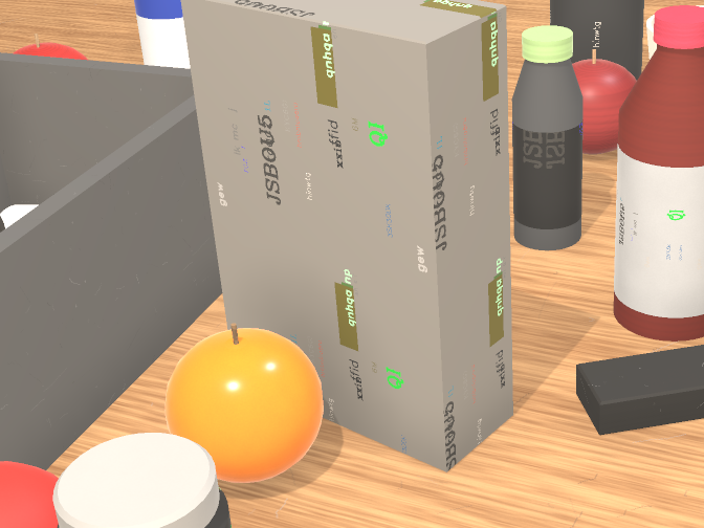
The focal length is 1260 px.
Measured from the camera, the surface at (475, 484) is 59.2 cm away.
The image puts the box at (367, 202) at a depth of 55.9 cm.
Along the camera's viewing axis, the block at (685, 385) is 61.5 cm out.
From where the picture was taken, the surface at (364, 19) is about 53.1 cm away.
